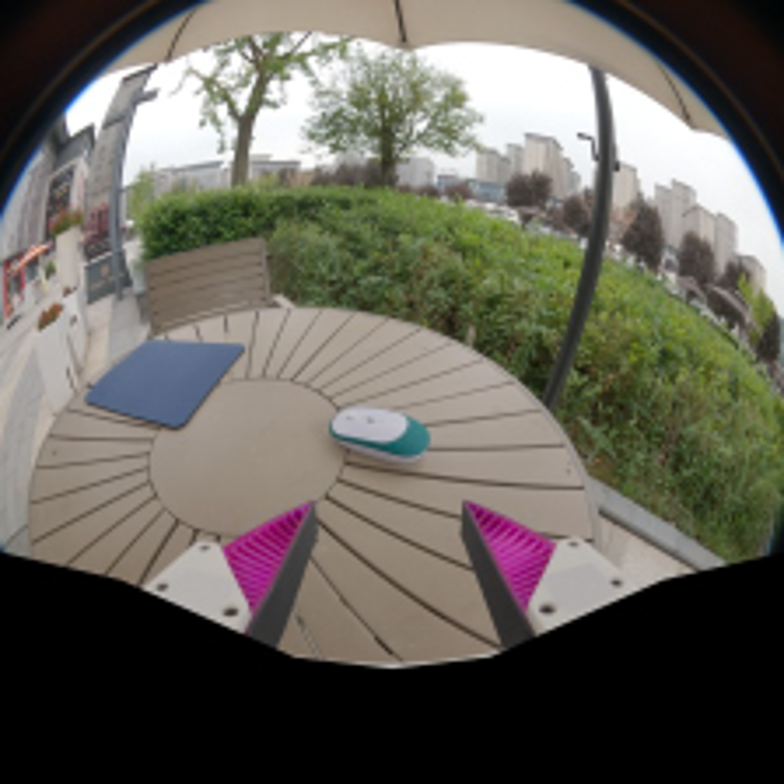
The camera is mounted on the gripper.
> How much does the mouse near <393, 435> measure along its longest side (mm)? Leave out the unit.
101
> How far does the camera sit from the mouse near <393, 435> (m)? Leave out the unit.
0.293
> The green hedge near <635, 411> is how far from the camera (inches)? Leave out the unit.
45.8
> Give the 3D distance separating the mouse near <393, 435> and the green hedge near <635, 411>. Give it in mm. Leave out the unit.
1494
